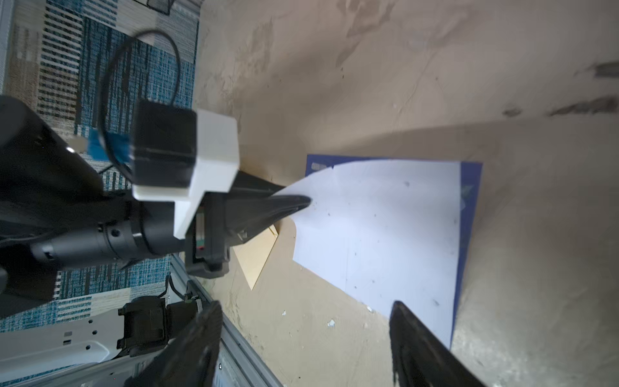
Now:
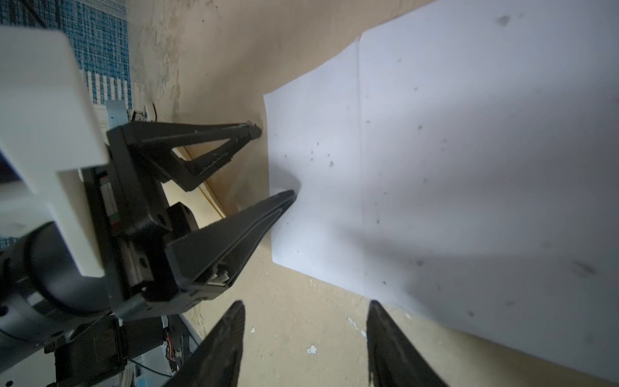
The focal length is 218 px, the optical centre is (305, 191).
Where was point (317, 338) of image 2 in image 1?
[336, 313]
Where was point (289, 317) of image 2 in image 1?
[315, 300]
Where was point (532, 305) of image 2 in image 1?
[458, 283]
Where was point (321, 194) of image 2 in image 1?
[346, 215]
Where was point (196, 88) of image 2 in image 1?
[256, 130]
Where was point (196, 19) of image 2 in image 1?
[262, 83]
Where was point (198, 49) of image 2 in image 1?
[261, 103]
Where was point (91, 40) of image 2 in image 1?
[166, 77]
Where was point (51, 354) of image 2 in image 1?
[122, 316]
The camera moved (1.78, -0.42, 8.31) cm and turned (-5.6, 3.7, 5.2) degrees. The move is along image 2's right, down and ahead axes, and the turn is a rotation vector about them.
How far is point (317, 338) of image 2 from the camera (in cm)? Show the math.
In image 1: (336, 313)
Lens distortion: small, but non-square pixels can throw off triangulation
Depth by eye ≈ 15.6 cm
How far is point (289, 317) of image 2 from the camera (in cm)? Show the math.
In image 1: (315, 300)
Lens distortion: small, but non-square pixels can throw off triangulation
Depth by eye ≈ 17.5 cm
